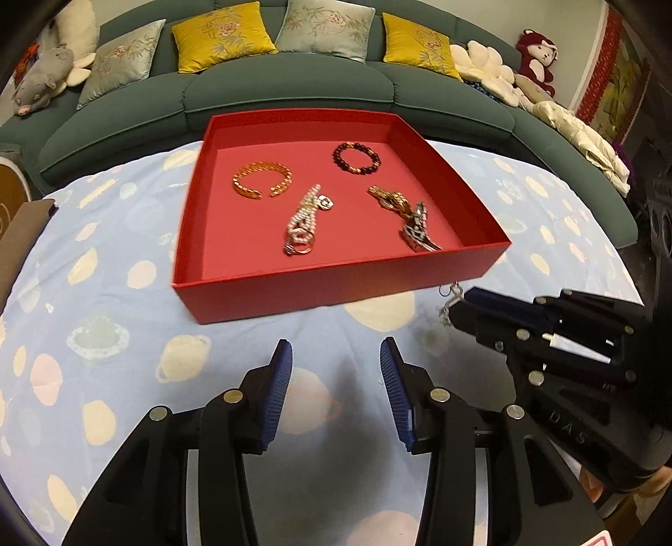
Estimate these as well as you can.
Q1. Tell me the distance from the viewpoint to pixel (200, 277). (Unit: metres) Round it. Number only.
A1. 0.17

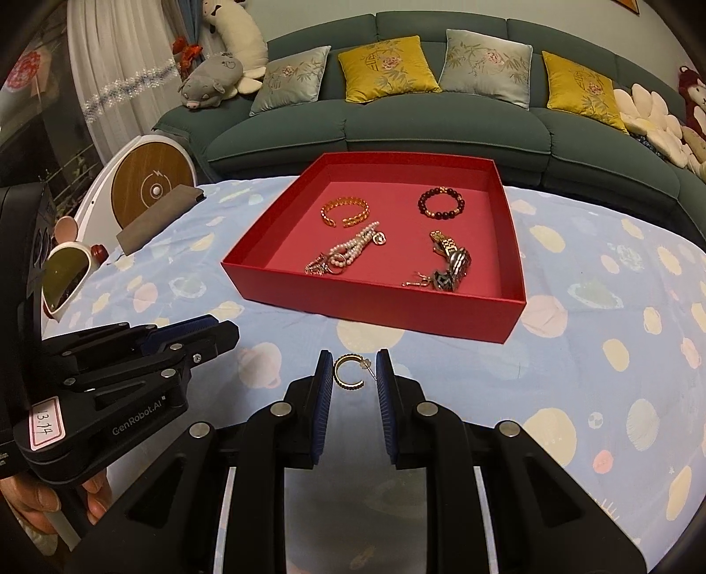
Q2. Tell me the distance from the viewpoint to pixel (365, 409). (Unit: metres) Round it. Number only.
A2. 0.17

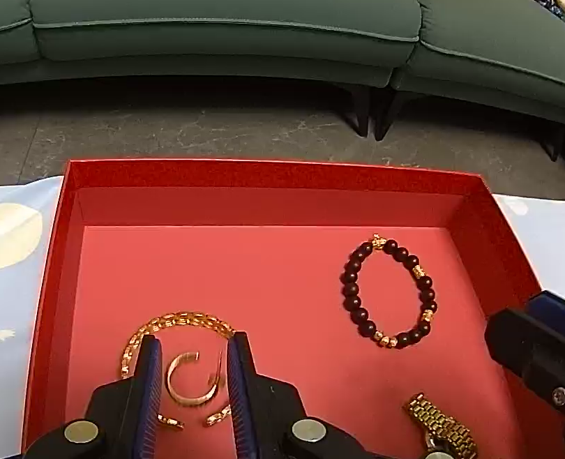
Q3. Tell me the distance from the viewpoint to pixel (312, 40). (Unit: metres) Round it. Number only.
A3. 0.71

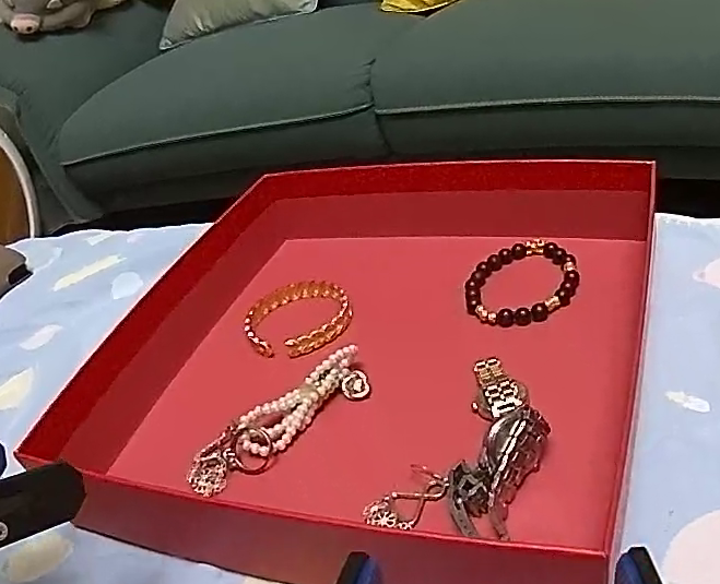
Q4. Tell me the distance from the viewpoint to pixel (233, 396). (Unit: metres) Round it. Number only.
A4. 0.33

